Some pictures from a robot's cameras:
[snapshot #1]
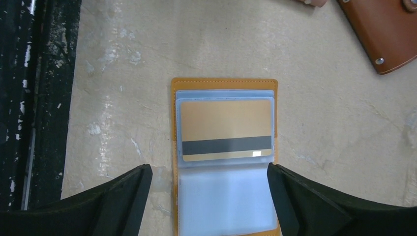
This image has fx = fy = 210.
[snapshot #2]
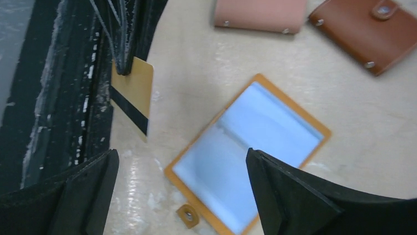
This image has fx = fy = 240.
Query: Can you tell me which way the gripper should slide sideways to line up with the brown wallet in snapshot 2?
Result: right
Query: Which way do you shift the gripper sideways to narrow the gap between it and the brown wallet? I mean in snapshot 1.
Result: right
